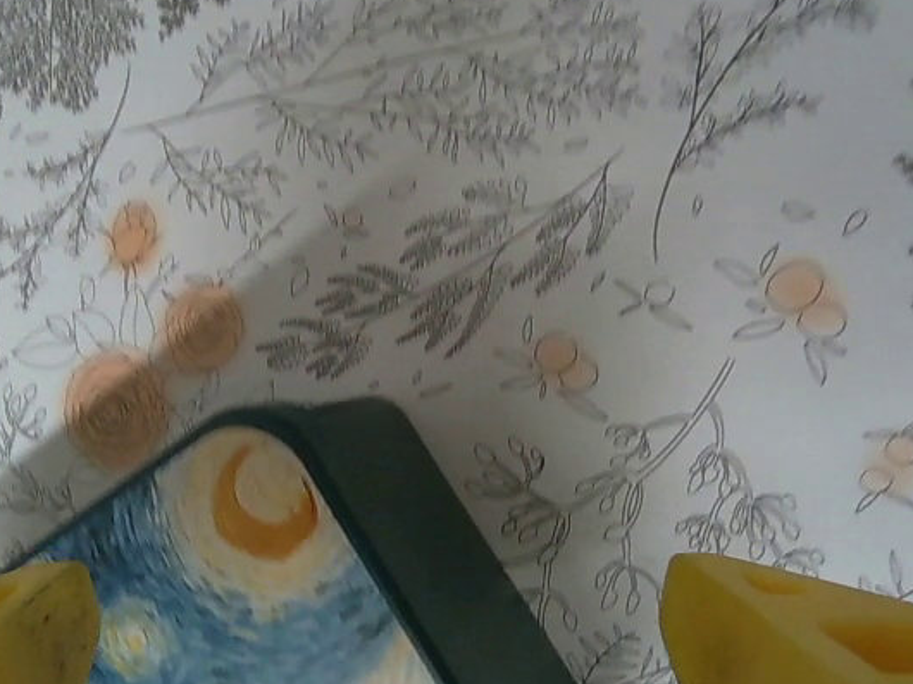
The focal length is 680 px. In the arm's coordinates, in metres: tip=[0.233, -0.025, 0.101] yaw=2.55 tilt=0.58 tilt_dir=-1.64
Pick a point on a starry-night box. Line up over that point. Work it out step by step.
Starry-night box: at (245, 609)
Going straight down, the gripper lands at: (420, 545)
Offset right in the image ≈ -0.029 m
Offset up in the image ≈ -0.011 m
Image right, in the arm's axes = (cos(yaw), sin(yaw)) = (cos(2.55), sin(2.55)) = (-0.830, 0.558)
Image up, in the arm's axes = (-sin(yaw), cos(yaw)) = (-0.558, -0.830)
Move = offset right × image right + offset up × image up = -0.029 × (-0.830, 0.558) + (-0.011) × (-0.558, -0.830) = (0.030, -0.007) m
Goal = tip + move = (0.233, -0.025) + (0.030, -0.007) = (0.263, -0.032) m
Length of the move = √(0.030² + (-0.007)²) = 0.031 m
Lined up to begin with (within 0.02 m)? 0.031 ≥ 0.02, so no
